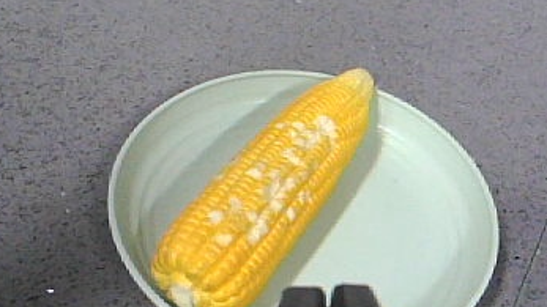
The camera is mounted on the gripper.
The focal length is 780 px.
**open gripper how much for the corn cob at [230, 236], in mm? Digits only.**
47

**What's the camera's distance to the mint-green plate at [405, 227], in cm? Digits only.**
42.2

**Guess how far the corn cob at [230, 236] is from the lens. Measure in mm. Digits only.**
342

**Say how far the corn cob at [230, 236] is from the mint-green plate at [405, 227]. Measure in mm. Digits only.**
116

